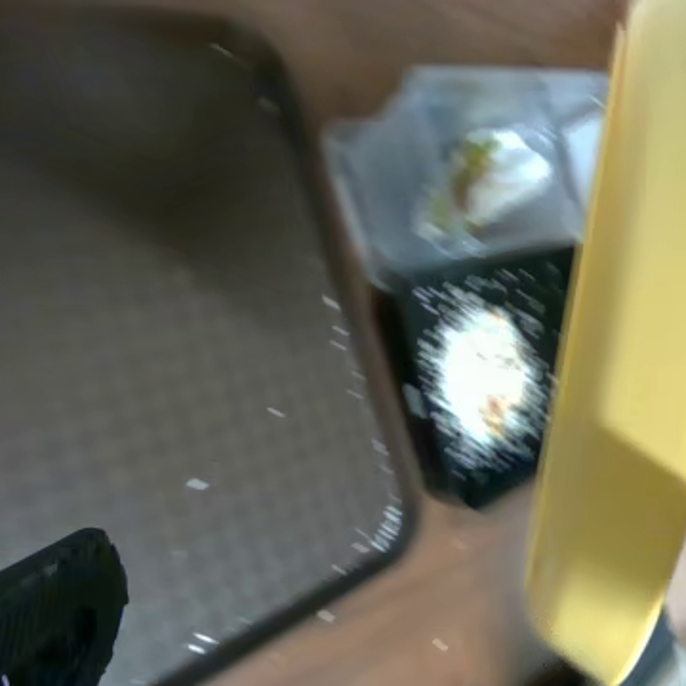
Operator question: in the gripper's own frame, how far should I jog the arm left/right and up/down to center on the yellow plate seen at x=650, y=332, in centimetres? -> right by 4.4 cm, then up by 2.6 cm
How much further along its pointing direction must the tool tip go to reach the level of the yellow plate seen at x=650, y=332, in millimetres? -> around 28 mm
